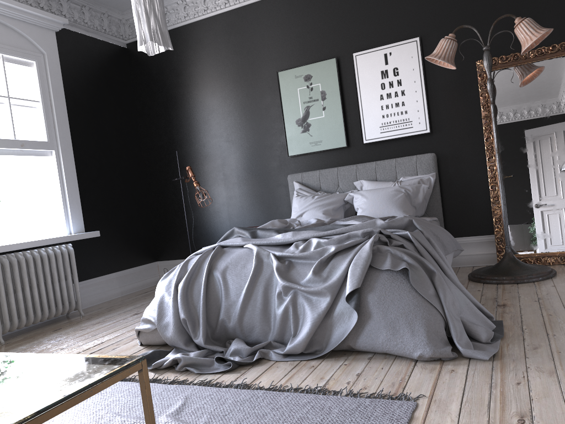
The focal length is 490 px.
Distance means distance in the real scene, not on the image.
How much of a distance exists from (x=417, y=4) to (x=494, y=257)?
2903 mm

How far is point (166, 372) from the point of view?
124 inches

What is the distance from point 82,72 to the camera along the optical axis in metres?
6.29

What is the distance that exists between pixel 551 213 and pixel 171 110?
492cm

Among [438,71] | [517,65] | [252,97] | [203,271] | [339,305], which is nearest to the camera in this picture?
[339,305]

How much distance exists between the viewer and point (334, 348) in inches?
122

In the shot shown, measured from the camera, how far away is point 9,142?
5138mm

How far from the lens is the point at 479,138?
5.28 meters

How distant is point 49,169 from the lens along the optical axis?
230 inches

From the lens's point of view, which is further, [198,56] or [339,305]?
[198,56]

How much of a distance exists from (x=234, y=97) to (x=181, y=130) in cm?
96

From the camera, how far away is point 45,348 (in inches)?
166

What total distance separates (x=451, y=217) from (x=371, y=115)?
149cm

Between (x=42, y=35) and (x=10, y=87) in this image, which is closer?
(x=10, y=87)

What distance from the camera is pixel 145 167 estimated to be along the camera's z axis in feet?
23.5

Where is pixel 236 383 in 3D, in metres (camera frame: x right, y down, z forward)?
(-0.26, 0.92, 2.80)

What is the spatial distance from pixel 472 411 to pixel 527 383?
404 mm

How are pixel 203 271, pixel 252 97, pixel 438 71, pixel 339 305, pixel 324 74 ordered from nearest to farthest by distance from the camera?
pixel 339 305 → pixel 203 271 → pixel 438 71 → pixel 324 74 → pixel 252 97

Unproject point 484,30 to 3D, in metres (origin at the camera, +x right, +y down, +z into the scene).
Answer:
(2.13, -2.02, 5.16)

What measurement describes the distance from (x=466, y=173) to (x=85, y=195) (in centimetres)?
456

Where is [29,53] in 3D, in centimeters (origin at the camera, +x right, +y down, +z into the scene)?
(-283, -188, 547)

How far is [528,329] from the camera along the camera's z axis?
3065mm

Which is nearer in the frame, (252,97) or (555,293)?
(555,293)
